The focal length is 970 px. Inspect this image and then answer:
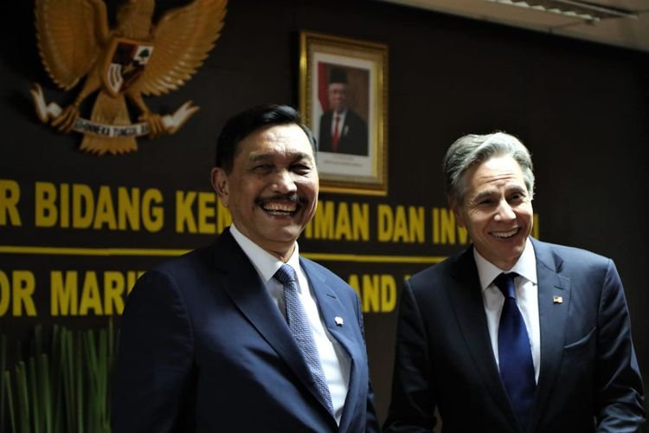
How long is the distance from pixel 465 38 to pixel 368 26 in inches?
30.1

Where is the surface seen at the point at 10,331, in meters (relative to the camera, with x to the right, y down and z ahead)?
(-1.28, 0.47, 3.97)

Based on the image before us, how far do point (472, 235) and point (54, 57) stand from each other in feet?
7.57

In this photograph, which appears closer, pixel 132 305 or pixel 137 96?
pixel 132 305

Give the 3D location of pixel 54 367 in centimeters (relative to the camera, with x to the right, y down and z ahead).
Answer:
(-110, 62, 397)

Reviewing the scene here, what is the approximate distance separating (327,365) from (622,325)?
2.69 ft

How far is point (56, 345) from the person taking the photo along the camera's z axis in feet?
13.2

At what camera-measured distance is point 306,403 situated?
206cm

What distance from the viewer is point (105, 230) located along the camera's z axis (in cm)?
428

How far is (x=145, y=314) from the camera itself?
79.1 inches

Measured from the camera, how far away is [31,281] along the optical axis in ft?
13.3

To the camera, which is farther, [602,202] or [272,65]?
[602,202]

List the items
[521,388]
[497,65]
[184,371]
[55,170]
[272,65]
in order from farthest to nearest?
[497,65] > [272,65] > [55,170] > [521,388] > [184,371]

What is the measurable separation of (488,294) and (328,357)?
0.57m

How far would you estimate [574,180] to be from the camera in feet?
20.5

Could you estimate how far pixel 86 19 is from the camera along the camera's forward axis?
4207mm

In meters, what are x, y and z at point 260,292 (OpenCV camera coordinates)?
(-0.14, 0.17, 2.15)

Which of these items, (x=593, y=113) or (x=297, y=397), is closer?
(x=297, y=397)

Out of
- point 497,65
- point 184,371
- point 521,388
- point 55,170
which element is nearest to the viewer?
point 184,371

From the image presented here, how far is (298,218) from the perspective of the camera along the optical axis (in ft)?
7.22

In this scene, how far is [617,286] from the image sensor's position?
8.29ft

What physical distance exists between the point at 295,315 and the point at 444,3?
362 cm

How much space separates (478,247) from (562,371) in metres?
0.39
